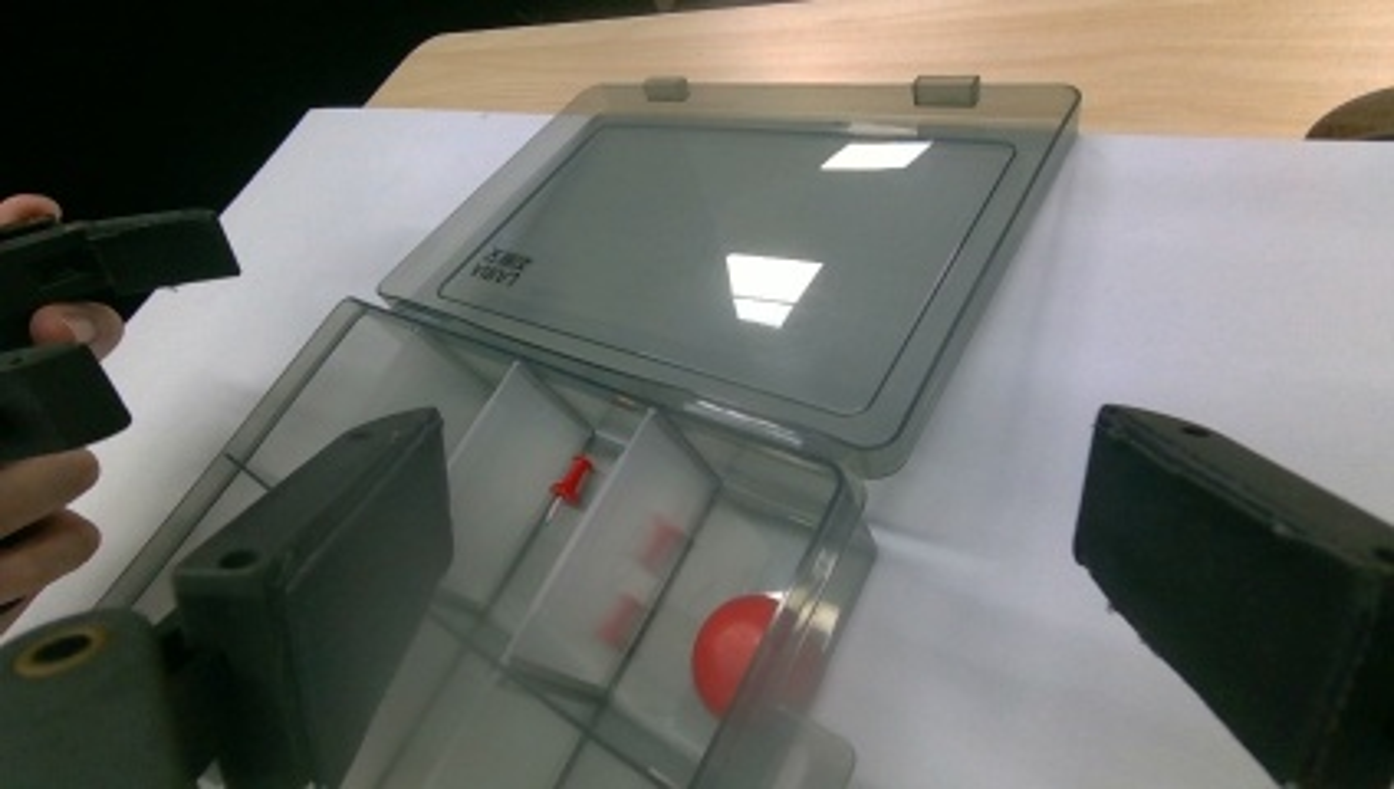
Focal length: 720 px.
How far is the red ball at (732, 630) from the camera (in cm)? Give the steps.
Real size ~ 2.5 cm
Edges: (701, 695), (749, 595)
Apparent size = sqrt((749 - 701)**2 + (695 - 595)**2) = 111 px
Distance = focal length * real size / apparent size = 720 * 2.5 / 111 = 16.2 cm
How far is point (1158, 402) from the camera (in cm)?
15.8
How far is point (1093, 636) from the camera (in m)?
0.141
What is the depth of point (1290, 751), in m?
0.062
